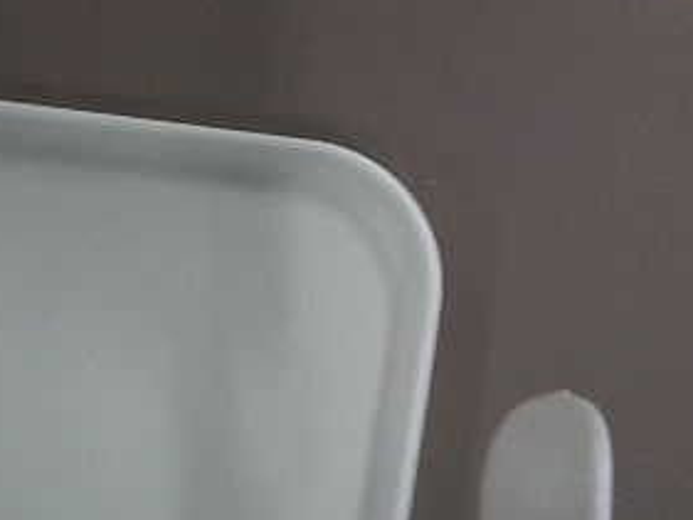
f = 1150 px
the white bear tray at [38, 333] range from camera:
26 cm
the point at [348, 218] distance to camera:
26 cm
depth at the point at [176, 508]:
25 cm
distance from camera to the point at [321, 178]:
26 cm
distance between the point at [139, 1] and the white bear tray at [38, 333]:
8 cm
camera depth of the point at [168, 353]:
26 cm
